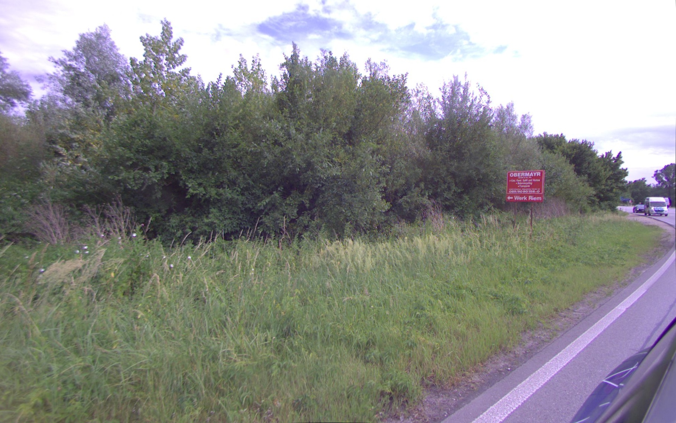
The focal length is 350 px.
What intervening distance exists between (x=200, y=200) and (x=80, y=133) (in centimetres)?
468

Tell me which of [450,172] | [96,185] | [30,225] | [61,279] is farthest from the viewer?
[450,172]

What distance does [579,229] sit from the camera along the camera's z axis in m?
13.0

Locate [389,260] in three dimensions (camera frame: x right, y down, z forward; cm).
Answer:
(111, 100, 690)

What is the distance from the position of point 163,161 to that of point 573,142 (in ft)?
139

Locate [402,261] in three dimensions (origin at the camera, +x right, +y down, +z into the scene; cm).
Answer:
(140, 106, 714)

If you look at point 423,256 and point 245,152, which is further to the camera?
point 245,152

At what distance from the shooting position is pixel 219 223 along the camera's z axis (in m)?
10.1

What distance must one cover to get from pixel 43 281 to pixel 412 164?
15.1m

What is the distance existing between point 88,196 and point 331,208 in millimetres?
7386

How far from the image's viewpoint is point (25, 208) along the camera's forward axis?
1029 cm

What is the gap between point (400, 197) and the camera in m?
16.5

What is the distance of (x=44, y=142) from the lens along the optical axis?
1172 centimetres

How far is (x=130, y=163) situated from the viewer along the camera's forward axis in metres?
9.42

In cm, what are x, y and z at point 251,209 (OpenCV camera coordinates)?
(-252, 5, 1078)

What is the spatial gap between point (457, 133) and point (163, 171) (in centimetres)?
1305

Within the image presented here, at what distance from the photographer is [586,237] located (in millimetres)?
13321

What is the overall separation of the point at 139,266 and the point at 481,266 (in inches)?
258

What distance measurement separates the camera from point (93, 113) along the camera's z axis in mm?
11282

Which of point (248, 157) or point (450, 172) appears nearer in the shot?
point (248, 157)

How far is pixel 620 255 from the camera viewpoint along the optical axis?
9.65 meters

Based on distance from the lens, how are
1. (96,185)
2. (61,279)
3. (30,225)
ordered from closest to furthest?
1. (61,279)
2. (30,225)
3. (96,185)

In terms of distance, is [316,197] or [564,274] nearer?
[564,274]
